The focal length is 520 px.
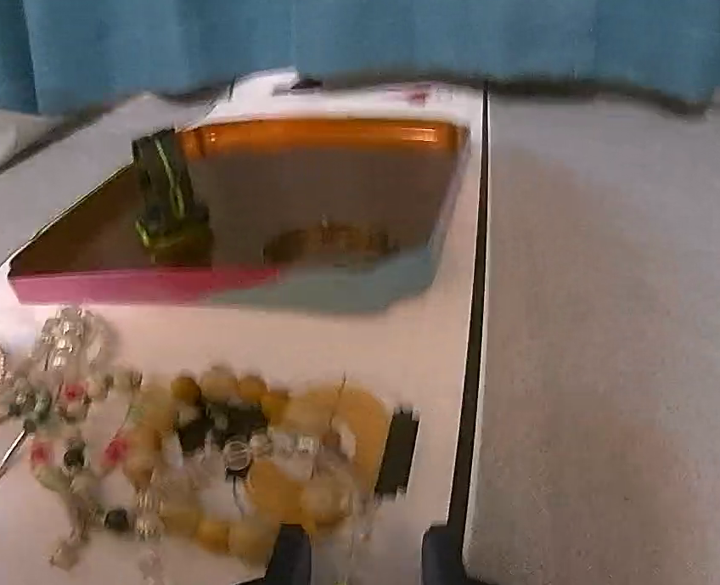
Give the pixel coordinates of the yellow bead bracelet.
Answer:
(226, 533)

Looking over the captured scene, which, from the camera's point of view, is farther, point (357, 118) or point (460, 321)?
point (357, 118)

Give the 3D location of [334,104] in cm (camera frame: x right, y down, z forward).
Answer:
(-2.7, -20.5, 54.3)

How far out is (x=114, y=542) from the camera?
12.7 centimetres

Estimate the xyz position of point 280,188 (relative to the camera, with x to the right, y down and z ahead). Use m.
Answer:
(-0.052, -0.070, 0.340)

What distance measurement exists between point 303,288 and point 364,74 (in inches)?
17.30

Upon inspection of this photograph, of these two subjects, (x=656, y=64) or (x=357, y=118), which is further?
(x=656, y=64)

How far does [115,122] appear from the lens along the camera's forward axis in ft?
2.134

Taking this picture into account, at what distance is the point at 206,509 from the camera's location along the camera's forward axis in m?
0.135

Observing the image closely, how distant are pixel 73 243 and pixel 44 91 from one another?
0.504 meters

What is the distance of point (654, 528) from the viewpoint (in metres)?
0.117

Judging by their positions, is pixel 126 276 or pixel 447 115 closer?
pixel 126 276

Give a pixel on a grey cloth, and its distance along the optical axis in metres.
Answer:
(701, 380), 0.161 metres

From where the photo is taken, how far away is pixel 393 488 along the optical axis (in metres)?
0.138

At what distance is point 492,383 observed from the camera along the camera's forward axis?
170 millimetres

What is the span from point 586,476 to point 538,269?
4.54 inches

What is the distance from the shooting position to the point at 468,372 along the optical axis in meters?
0.176

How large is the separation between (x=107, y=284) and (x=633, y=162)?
0.363 meters

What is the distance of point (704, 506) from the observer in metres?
0.119
